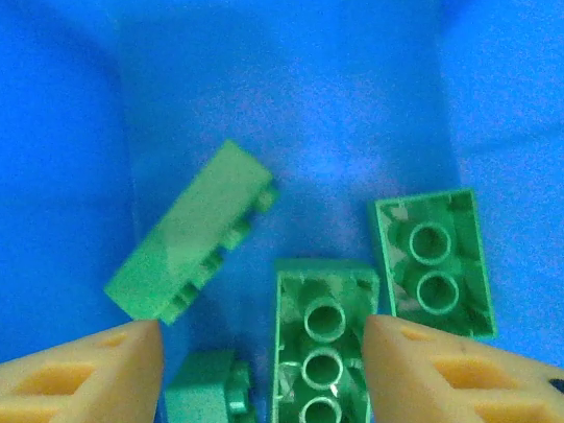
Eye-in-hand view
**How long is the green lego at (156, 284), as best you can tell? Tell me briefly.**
63 mm, roughly.

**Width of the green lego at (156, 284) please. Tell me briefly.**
My estimate is 24 mm.

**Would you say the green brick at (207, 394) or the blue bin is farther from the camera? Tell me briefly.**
The blue bin is the more distant one.

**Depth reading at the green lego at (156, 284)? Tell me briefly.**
Roughly 128 mm from the viewpoint.

